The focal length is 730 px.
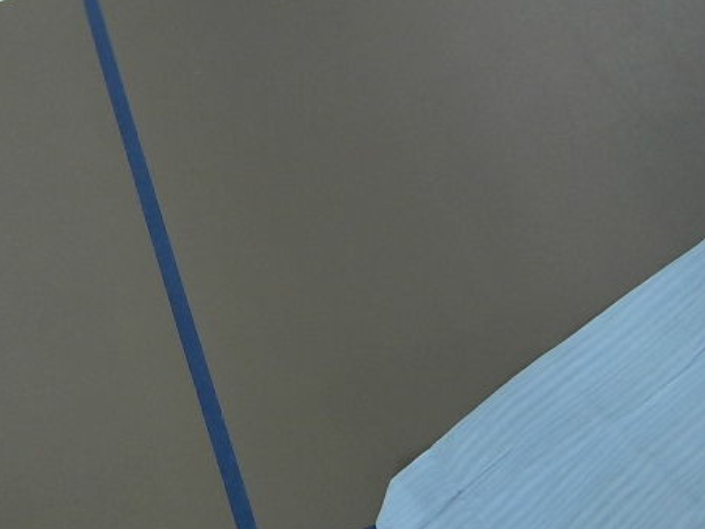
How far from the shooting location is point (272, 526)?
365 millimetres

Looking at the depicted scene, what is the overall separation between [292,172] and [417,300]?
0.354ft

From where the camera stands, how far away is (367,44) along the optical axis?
0.46m

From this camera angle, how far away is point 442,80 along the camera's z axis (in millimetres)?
453

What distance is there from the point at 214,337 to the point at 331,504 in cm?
11.1

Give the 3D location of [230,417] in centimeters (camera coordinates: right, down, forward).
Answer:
(-6.6, 8.2, 38.5)

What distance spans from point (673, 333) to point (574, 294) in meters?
0.05

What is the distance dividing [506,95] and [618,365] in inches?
6.81

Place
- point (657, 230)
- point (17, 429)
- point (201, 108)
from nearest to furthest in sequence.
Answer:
1. point (17, 429)
2. point (657, 230)
3. point (201, 108)

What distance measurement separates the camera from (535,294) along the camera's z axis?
1.326 feet

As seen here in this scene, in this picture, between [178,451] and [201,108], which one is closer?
[178,451]

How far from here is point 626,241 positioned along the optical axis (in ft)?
1.36

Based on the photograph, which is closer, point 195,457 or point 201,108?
point 195,457

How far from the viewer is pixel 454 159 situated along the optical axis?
0.43 meters

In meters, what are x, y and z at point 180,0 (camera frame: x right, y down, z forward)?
(-0.113, -0.173, 0.480)

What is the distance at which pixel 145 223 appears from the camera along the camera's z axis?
1.397 ft

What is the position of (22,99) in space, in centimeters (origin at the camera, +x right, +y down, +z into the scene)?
(-21.0, -10.5, 45.8)

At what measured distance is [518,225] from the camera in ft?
1.37

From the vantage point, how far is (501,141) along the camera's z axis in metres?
0.44

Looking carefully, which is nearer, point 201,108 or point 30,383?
point 30,383

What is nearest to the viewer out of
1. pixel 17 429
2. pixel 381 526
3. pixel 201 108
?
pixel 381 526

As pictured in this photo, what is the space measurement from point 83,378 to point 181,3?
251mm

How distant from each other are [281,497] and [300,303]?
0.346 feet
